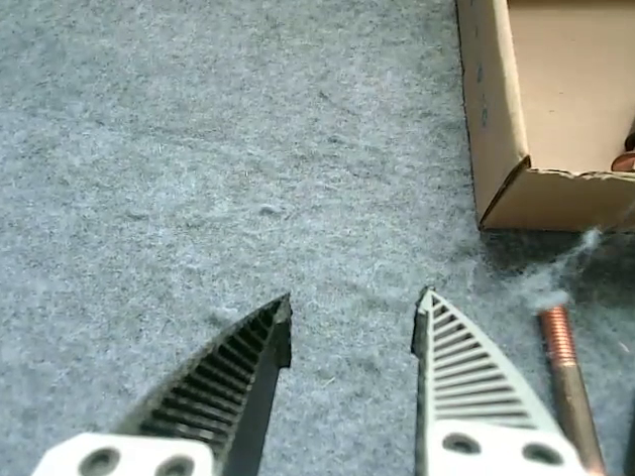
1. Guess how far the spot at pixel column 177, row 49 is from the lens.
about 24.9 centimetres
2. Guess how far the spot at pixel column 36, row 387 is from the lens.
about 17.8 centimetres
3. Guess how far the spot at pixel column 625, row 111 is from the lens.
about 21.5 centimetres
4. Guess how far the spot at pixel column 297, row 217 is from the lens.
about 20.2 centimetres
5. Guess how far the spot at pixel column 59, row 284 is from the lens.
about 19.6 centimetres
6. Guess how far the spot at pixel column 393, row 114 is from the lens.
about 22.4 centimetres
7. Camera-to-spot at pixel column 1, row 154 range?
about 22.7 centimetres
